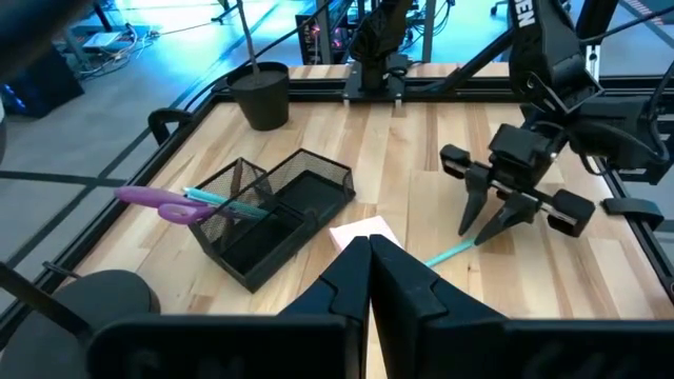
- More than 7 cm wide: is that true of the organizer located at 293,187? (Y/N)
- Y.
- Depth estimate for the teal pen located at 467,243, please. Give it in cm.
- 43.2 cm.
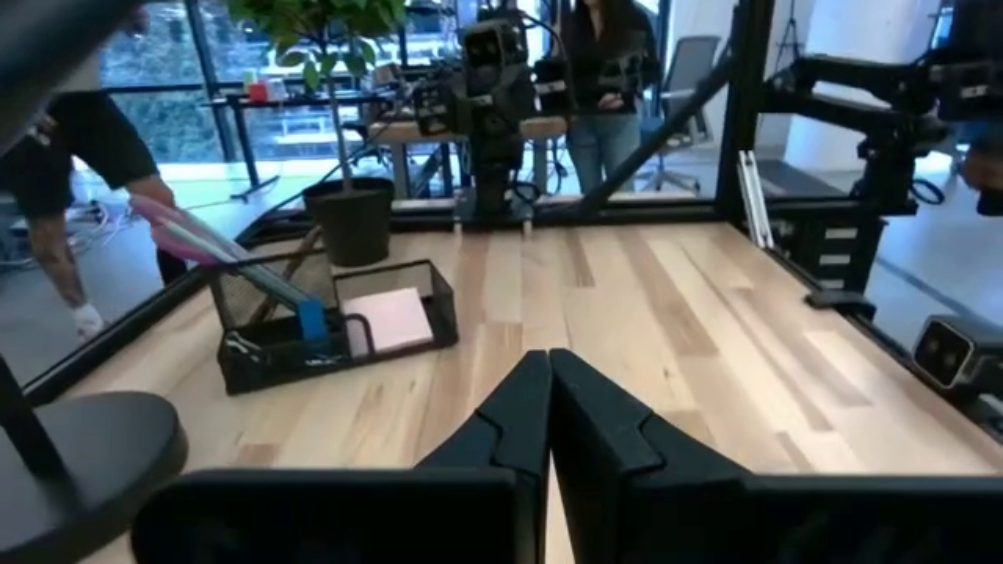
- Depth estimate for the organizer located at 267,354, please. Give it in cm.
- 42.6 cm.
